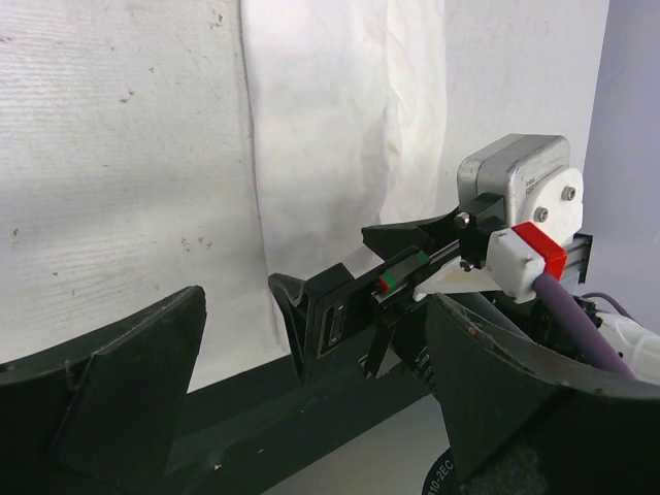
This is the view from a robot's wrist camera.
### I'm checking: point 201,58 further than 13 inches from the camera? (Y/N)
N

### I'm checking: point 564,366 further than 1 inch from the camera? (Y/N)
Y

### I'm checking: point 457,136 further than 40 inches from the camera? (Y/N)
N

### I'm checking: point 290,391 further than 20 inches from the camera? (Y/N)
N

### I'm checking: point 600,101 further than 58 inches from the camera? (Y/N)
N

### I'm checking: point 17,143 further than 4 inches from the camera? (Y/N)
Y

